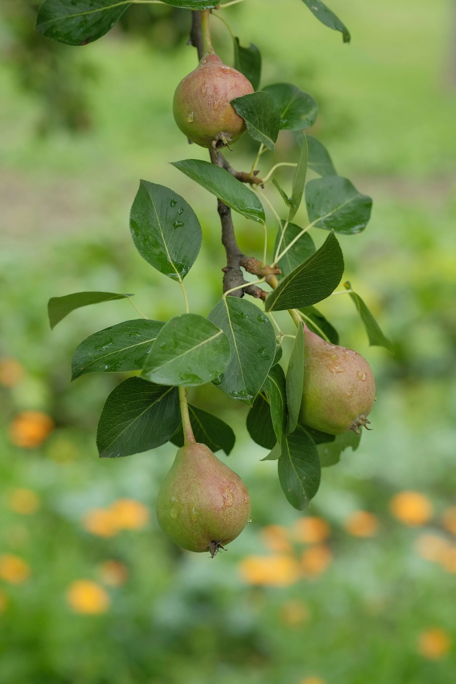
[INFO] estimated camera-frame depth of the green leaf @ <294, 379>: 26.7 inches
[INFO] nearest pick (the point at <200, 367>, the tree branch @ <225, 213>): the point at <200, 367>
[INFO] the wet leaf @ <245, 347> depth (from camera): 26.3 inches
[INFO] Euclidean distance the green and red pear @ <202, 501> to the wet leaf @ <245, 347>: 4.0 inches
